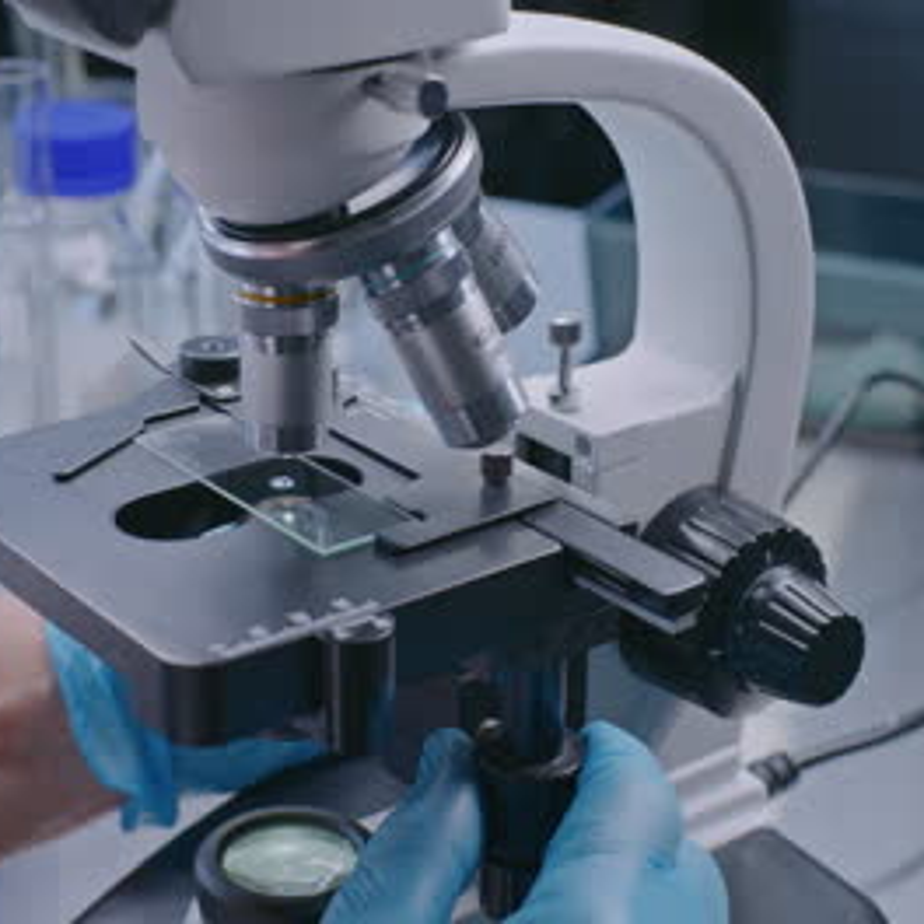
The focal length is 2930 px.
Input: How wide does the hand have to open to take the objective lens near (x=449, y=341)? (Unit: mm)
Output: 22 millimetres
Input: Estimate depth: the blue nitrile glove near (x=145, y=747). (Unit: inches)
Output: Estimated at 31.0 inches.
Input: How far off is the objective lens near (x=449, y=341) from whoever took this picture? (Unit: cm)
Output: About 63.4 centimetres from the camera.
